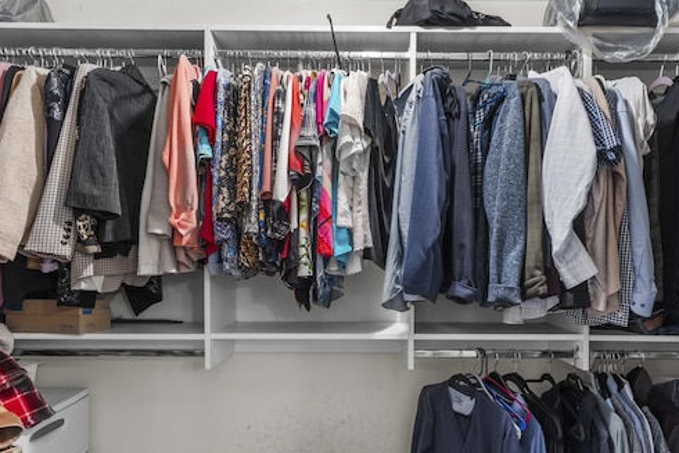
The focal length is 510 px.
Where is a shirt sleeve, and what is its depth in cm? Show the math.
Pixel: (568, 179)
Opposite edges: (566, 68), (568, 287)
Size in the image = sqrt((568 - 566)**2 + (287 - 68)**2) = 219 px
True size ~ 59.2 cm
Distance = focal length * true size / size in the image = 510 * 59.2 / 219 = 137.9 cm
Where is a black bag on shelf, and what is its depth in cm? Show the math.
Pixel: (441, 13)
Opposite edges: (395, 11), (509, 24)
Size in the image = sqrt((509 - 395)**2 + (24 - 11)**2) = 115 px
True size ~ 37.7 cm
Distance = focal length * true size / size in the image = 510 * 37.7 / 115 = 167.2 cm
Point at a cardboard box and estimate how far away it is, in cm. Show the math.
Pixel: (58, 317)
Opposite edges: (4, 317), (111, 317)
Size in the image = 111 - 4 = 107 px
True size ~ 34.9 cm
Distance = focal length * true size / size in the image = 510 * 34.9 / 107 = 166.3 cm
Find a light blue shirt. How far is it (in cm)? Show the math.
Pixel: (636, 214)
Opposite edges: (620, 92), (647, 316)
Size in the image = sqrt((647 - 620)**2 + (316 - 92)**2) = 226 px
True size ~ 64.1 cm
Distance = focal length * true size / size in the image = 510 * 64.1 / 226 = 144.7 cm
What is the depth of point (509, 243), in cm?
140.1
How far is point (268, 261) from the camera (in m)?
1.58
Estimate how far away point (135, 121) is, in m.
1.58
